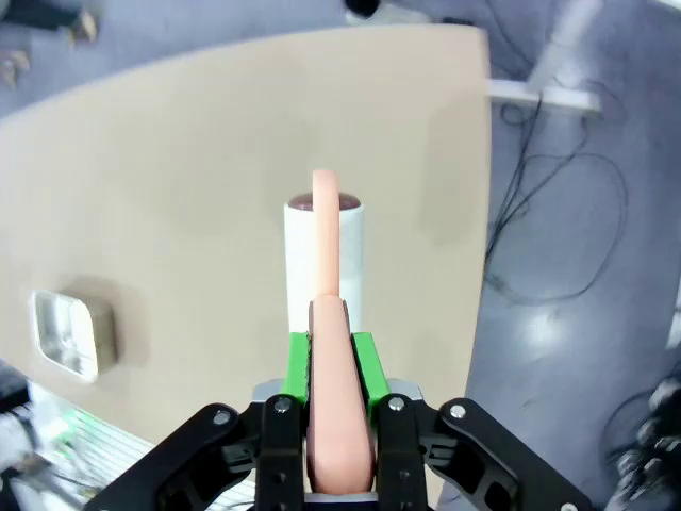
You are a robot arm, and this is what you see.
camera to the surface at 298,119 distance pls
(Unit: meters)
0.419 meters
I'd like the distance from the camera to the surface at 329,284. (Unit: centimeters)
17.4 centimeters
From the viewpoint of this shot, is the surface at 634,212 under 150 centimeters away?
Yes
